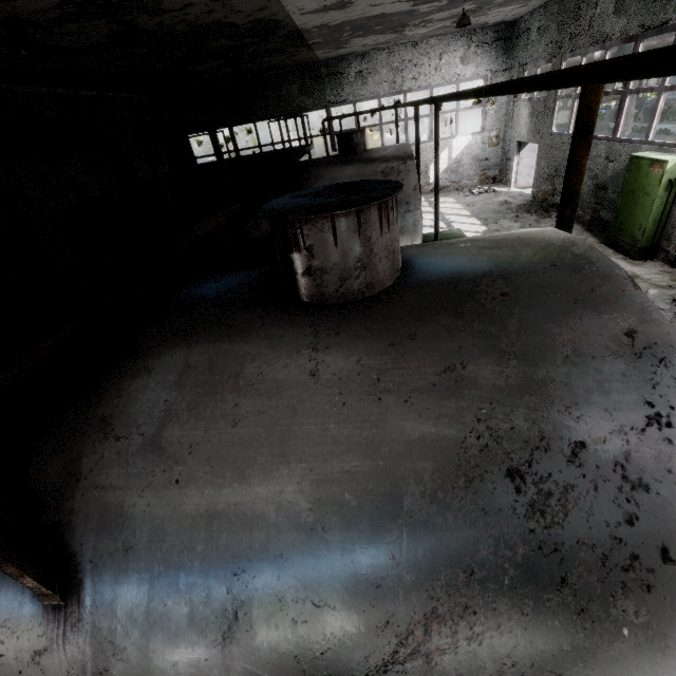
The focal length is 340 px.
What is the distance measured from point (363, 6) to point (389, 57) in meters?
8.61

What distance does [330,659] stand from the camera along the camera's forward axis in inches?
49.6

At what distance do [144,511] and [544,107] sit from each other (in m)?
18.4

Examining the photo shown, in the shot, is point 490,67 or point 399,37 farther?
point 490,67

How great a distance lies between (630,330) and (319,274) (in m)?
1.38

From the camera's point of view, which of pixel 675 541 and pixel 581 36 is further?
pixel 581 36

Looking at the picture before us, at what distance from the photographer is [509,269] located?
5.84ft

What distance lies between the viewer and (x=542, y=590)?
1.18m

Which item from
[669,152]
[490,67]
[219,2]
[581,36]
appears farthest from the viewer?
[490,67]

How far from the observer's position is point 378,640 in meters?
1.23

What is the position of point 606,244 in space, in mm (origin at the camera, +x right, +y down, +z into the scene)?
(8158, -2837, 10258)

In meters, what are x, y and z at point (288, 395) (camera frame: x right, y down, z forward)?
(-0.22, 0.26, 1.51)

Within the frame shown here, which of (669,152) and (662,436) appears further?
(669,152)

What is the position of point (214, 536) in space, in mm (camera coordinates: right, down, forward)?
(-492, 793, 1353)

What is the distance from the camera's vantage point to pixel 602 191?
10.9 metres

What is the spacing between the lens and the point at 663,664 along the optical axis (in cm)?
112

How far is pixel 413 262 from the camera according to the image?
79.0 inches

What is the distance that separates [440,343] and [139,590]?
5.31 feet

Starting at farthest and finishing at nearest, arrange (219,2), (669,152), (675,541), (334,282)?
(669,152), (219,2), (334,282), (675,541)

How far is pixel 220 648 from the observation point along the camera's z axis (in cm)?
131

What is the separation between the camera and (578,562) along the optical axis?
1.17 m

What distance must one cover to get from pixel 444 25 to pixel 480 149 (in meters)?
6.21

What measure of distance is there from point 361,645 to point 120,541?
104 centimetres
